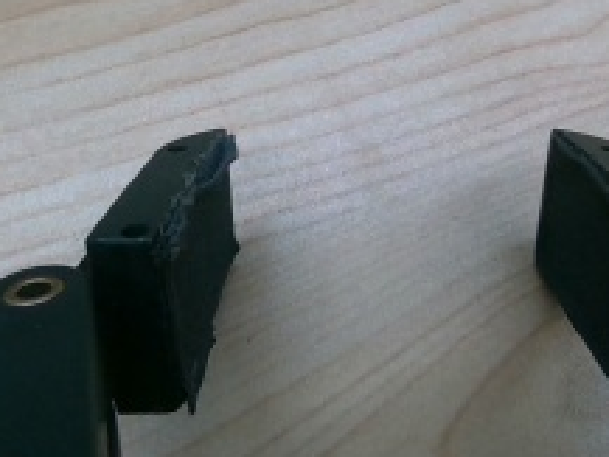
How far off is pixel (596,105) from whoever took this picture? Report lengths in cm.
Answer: 11.7 centimeters
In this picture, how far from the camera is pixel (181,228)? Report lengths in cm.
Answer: 7.6 centimeters
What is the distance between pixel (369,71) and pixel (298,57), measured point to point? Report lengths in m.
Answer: 0.015 meters
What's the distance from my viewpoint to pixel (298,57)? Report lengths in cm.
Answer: 12.6 centimeters
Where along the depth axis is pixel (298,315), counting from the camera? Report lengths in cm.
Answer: 10.4 centimeters
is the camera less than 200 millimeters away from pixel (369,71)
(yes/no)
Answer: yes
